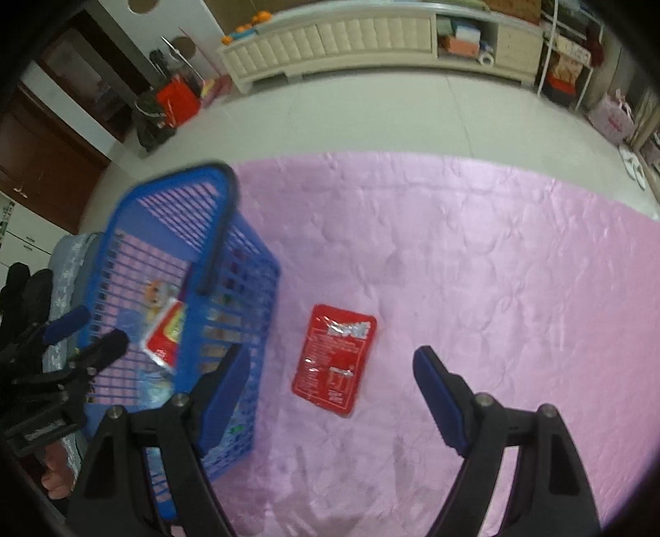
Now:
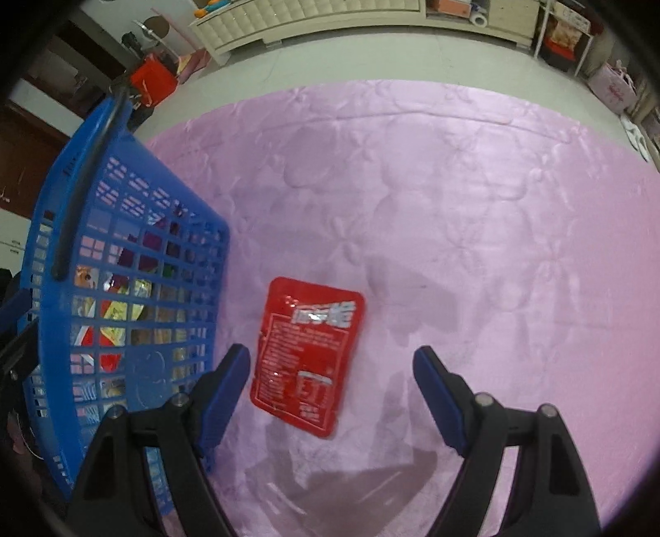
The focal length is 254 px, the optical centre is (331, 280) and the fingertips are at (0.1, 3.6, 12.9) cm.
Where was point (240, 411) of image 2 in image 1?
[282, 397]
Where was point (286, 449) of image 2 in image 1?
[315, 426]
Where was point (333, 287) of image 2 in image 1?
[355, 312]
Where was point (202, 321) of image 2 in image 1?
[256, 331]
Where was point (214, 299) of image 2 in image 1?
[268, 316]
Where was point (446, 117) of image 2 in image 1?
[441, 189]
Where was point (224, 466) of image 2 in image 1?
[260, 445]
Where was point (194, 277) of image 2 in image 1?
[253, 298]
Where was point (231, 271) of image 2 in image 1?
[281, 297]
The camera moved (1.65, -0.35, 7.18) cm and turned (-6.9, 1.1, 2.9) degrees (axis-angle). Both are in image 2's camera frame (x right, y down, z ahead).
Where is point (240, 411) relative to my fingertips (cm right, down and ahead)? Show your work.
In image 1: (282, 397)
Lens distortion: too large to triangulate
Estimated depth ≈ 14.2 cm
Right of the camera ≈ -6.0 cm
Down from the camera ≈ 8.5 cm
Offset = (right, down, depth) - fingertips = (-6.0, 8.5, 14.2) - (0.1, 3.6, 12.9) = (-6.1, 4.9, 1.3) cm
If I closed now, would that point be between the fingertips? no
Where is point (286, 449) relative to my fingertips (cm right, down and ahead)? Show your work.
In image 1: (315, 426)
Lens distortion: too large to triangulate
Estimated depth ≈ 13.0 cm
Right of the camera ≈ -2.8 cm
Down from the camera ≈ 10.5 cm
Offset = (right, down, depth) - fingertips = (-2.8, 10.5, 13.0) - (0.1, 3.6, 12.9) = (-2.9, 6.9, 0.1) cm
If I closed now, would that point be between the fingertips? no
